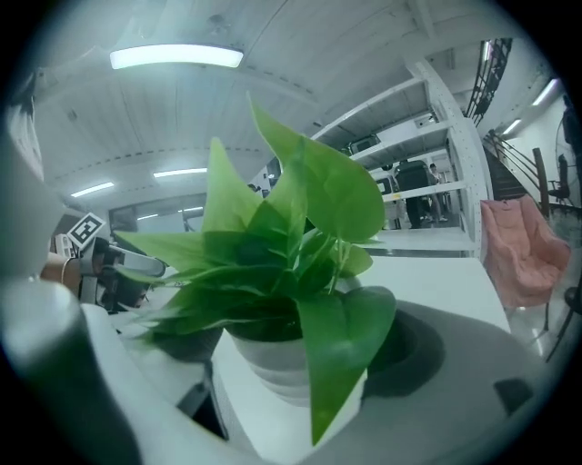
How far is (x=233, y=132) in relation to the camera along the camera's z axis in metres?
2.119

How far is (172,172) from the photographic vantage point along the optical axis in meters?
2.165

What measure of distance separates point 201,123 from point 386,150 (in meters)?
2.621

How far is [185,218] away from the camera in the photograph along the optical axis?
3651 mm

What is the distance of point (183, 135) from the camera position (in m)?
1.739

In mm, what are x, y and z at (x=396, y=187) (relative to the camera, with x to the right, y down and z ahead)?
(890, -362, 952)

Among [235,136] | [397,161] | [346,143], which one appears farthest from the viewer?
[235,136]

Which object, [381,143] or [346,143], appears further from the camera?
[346,143]

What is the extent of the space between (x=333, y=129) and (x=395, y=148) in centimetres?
63.9

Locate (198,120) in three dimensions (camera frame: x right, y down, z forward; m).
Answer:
(-1.460, -1.751, 1.565)

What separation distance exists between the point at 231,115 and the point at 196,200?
317.3 cm

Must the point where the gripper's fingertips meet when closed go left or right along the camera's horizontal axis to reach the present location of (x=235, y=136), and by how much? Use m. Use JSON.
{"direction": "left", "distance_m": 1.088}

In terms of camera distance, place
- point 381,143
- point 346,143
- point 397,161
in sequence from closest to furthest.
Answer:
point 381,143 < point 397,161 < point 346,143

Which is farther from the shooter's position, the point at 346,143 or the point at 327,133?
the point at 346,143

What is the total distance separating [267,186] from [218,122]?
3.457 m

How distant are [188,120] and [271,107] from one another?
1.327m

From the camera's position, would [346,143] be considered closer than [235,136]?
Yes

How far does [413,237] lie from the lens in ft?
3.388

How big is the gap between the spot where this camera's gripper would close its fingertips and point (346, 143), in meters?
1.934

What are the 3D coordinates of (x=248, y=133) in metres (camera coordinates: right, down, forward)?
(-0.827, -1.902, 2.298)

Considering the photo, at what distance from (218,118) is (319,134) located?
1.716 m

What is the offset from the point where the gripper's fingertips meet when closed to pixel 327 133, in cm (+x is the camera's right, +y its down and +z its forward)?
(40.0, -108.3, 114.6)

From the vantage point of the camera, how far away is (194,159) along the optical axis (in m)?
2.480

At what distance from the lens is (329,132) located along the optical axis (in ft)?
4.008

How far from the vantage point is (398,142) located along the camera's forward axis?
2.455ft

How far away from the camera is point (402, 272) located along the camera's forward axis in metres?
0.328
